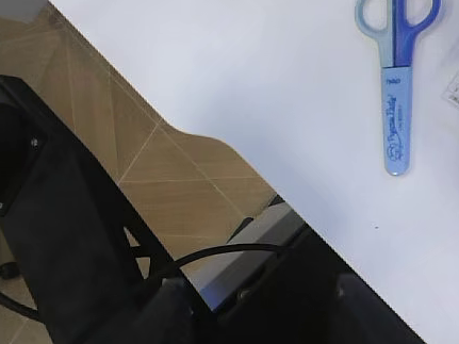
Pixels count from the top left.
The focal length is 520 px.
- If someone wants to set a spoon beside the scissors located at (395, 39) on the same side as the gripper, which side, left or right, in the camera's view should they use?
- Left
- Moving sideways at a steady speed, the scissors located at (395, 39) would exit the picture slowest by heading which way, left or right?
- Left
